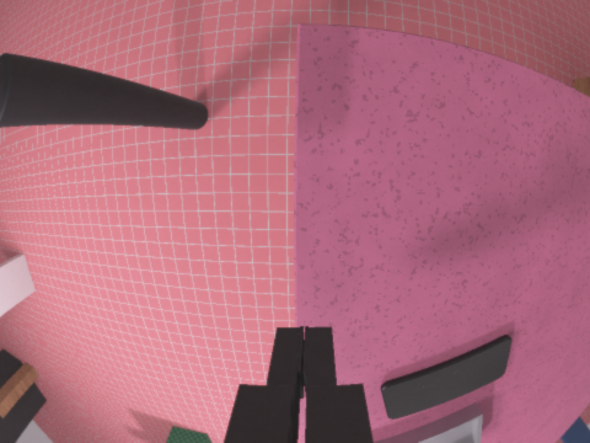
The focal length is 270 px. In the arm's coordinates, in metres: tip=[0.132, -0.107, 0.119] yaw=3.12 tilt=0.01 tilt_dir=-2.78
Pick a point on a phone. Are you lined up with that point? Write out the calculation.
Phone: pixel (446, 379)
Spot straight below the gripper: (306, 294)
Error right in the picture ≈ 0.141 m
Error up in the picture ≈ -0.118 m
Picture right, in the arm's axes = (cos(yaw), sin(yaw)) = (cos(3.12), sin(3.12)) = (-1.000, 0.022)
Picture up, in the arm's axes = (-sin(yaw), cos(yaw)) = (-0.022, -1.000)
Move = error right · picture right + error up · picture up = 0.141 · (-1.000, 0.022) + (-0.118) · (-0.022, -1.000) = (-0.138, 0.121) m
New position = tip + move = (0.132, -0.107) + (-0.138, 0.121) = (-0.006, 0.014) m
Length of the move = √((-0.138)² + 0.121²) = 0.184 m
Lined up (within 0.02 m)? 0.184 ≥ 0.02, so no
